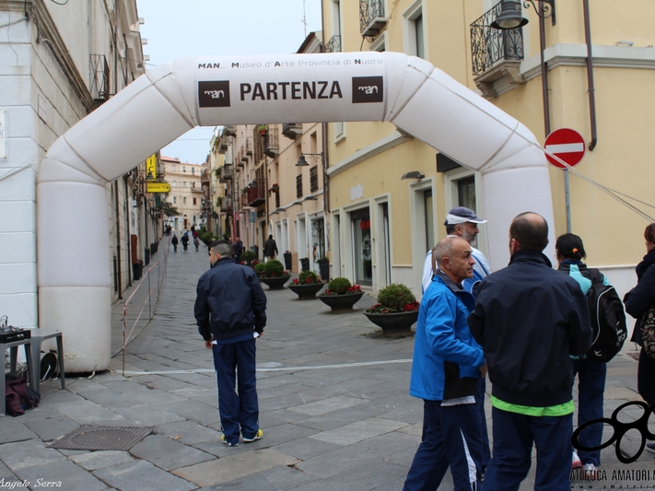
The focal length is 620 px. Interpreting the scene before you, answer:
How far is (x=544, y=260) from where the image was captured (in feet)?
9.88

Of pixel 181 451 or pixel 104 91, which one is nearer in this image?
pixel 181 451

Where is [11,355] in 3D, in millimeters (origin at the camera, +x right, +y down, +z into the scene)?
(-3295, 1143, 6376)

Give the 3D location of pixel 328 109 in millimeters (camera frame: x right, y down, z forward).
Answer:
(10, -1617, 7330)

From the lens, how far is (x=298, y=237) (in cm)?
2598

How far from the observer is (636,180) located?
29.0 feet

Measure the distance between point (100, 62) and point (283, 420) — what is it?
11.8m

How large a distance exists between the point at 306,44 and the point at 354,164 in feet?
23.1

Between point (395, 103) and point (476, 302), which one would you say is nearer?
point (476, 302)

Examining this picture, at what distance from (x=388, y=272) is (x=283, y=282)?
4.82m

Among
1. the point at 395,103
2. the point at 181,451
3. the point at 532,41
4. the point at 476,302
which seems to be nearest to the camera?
the point at 476,302

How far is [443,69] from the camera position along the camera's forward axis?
12134mm

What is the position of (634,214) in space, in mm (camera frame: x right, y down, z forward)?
(4351, -444, 8856)

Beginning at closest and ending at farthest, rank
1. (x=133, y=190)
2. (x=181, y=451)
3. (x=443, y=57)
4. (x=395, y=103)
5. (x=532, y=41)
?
(x=181, y=451)
(x=395, y=103)
(x=532, y=41)
(x=443, y=57)
(x=133, y=190)

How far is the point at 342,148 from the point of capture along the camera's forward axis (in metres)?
19.0

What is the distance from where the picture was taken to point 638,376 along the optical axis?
4484 mm

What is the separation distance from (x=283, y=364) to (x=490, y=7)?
21.9 feet

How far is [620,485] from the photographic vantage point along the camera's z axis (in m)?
3.91

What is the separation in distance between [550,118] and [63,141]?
256 inches

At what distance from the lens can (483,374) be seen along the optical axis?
3.25m

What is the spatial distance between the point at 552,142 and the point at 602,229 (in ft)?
6.43

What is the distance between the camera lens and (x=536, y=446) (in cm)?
295
